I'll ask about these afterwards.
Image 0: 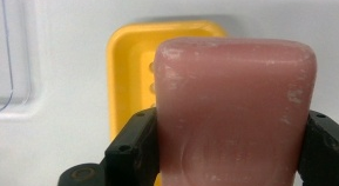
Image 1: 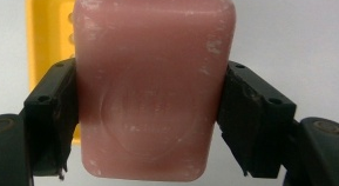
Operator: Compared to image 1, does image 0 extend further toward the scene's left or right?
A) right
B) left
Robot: B
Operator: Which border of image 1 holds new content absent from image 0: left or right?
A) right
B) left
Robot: A
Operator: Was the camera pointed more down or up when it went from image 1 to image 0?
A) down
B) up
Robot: B
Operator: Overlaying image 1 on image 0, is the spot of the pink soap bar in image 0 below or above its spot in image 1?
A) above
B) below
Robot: B
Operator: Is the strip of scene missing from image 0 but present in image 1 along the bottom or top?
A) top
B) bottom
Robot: B
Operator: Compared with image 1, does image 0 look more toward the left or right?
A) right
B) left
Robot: B
